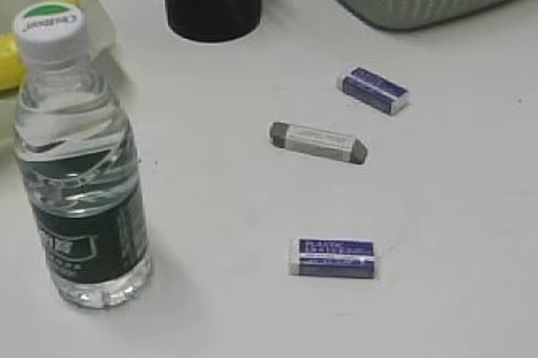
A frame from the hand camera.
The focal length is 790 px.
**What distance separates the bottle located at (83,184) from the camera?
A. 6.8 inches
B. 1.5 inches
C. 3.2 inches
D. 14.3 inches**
D.

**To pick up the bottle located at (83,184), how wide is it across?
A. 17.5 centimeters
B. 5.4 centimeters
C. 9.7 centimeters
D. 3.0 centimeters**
B.

